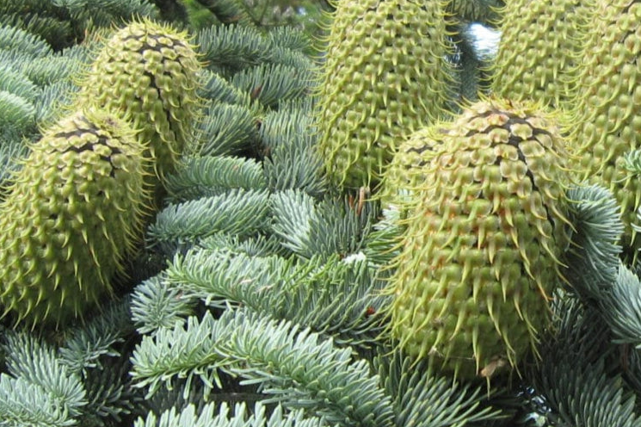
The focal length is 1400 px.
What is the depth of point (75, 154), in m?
0.859
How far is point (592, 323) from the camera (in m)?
0.798
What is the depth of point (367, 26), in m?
0.938
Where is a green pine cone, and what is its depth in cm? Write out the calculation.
Location: (483, 243)
Endpoints: (453, 372), (514, 103)
Apparent size = sqrt((514 - 453)^2 + (372 - 103)^2) = 276 px
Actual size ≈ 14.4 cm
Distance from the camera = focal length * actual size / apparent size = 1400 * 14.4 / 276 = 73.0 cm
